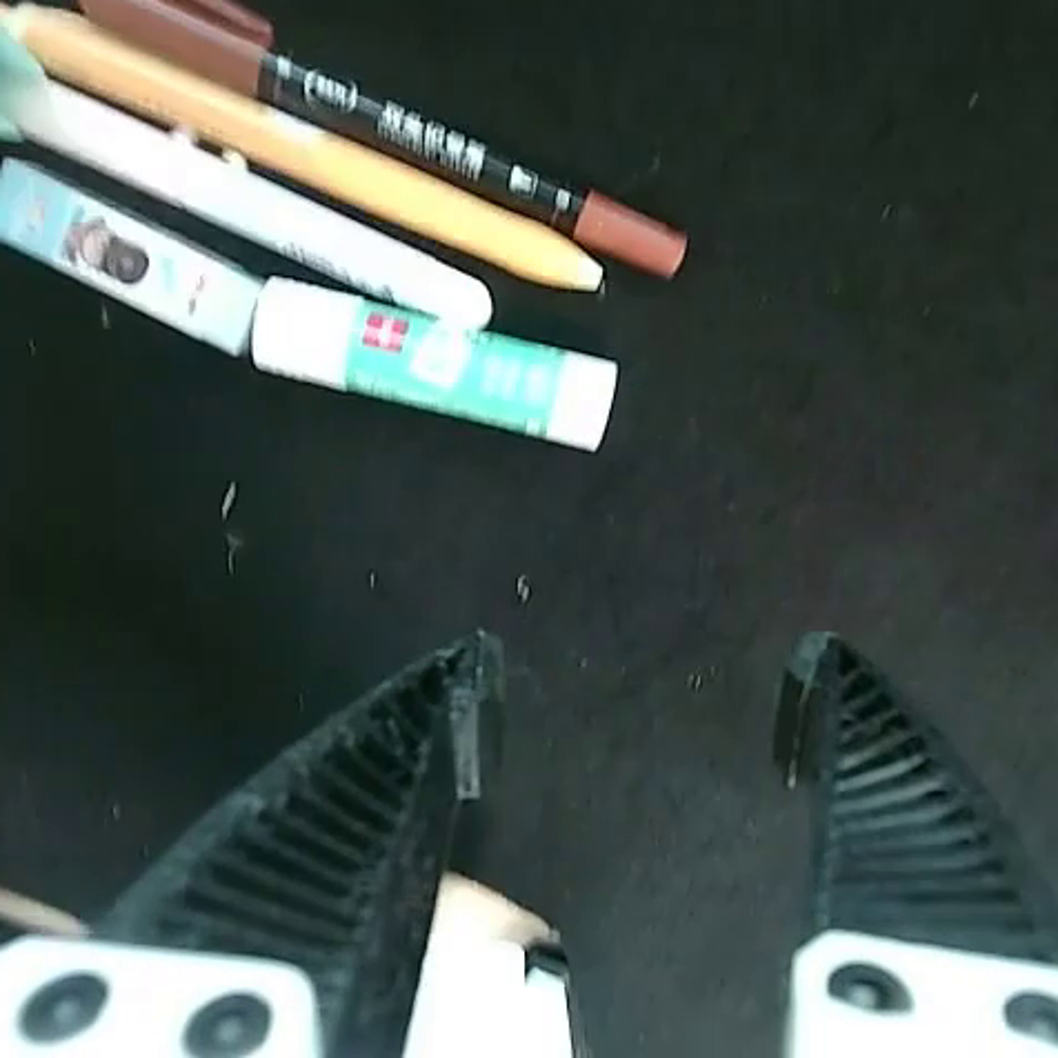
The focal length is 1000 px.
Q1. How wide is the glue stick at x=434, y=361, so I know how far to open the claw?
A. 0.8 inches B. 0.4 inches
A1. A

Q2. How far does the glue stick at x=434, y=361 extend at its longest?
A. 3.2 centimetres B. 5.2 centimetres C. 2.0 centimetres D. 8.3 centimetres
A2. D

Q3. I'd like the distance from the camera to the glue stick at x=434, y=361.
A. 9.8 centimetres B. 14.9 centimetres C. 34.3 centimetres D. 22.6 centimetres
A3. D

